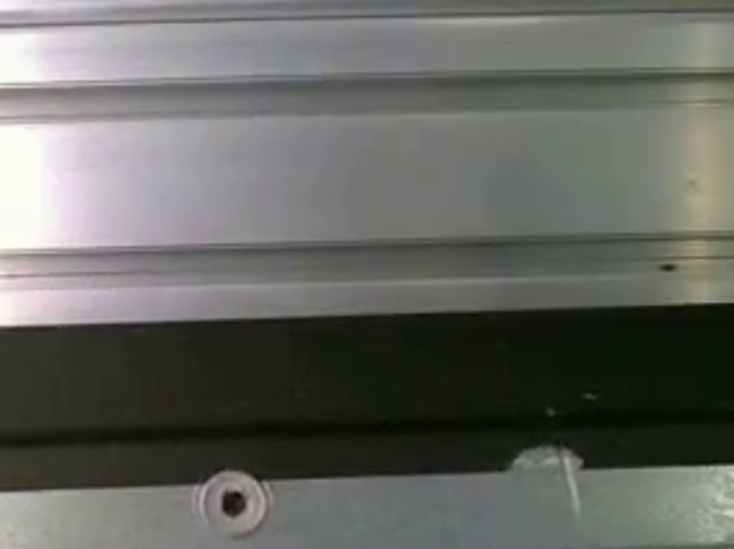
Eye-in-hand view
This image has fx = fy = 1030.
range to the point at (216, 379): 0.074 m
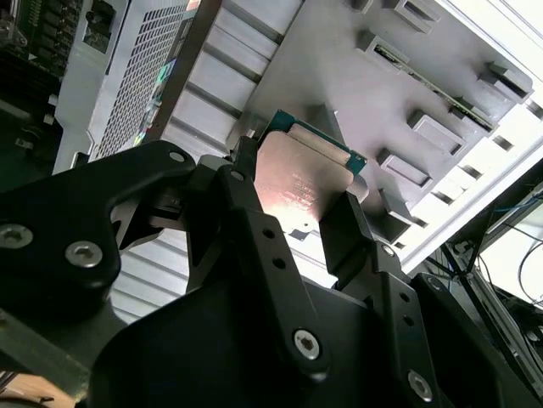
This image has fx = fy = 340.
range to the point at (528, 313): 1.617 m
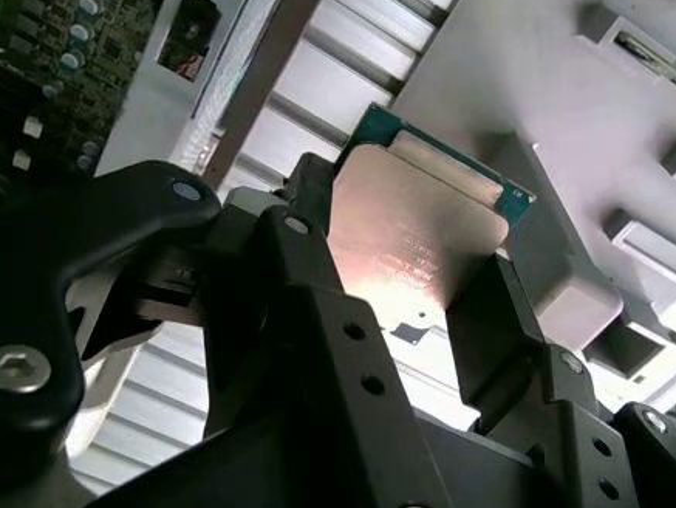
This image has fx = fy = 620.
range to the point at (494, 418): 0.120 m
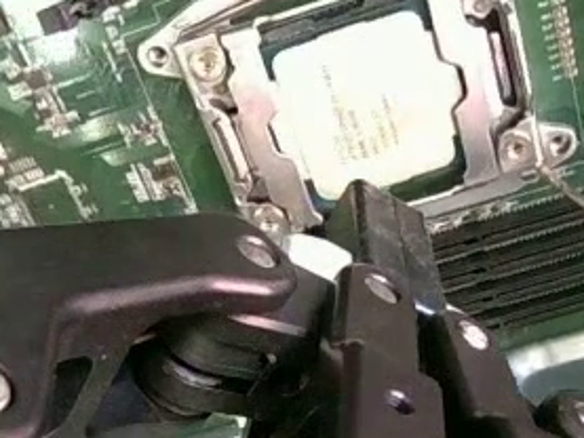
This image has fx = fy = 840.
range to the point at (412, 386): 0.096 m
